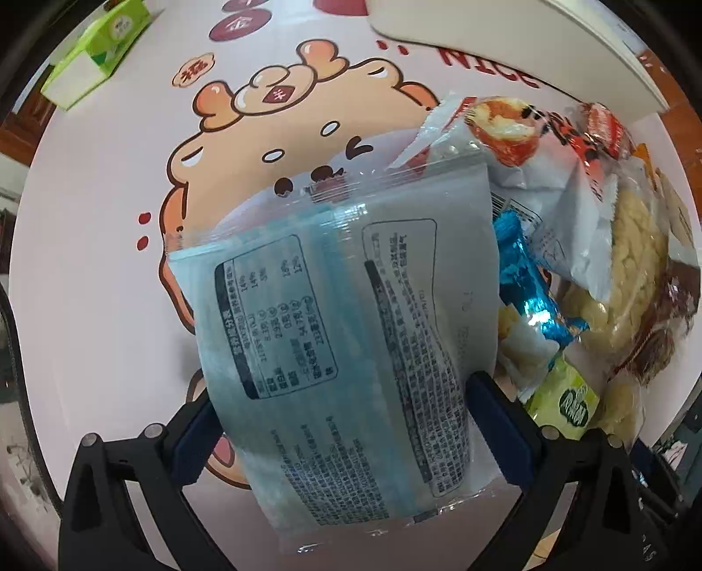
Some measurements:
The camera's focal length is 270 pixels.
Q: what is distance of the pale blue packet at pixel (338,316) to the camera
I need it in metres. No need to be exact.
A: 0.08 metres
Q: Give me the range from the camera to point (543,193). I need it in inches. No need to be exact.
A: 3 inches
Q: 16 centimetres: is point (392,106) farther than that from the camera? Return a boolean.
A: False
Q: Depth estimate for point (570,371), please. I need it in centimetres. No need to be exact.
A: 10 centimetres
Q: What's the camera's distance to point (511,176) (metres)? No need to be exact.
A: 0.08 metres
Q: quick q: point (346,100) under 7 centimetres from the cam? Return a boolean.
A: False
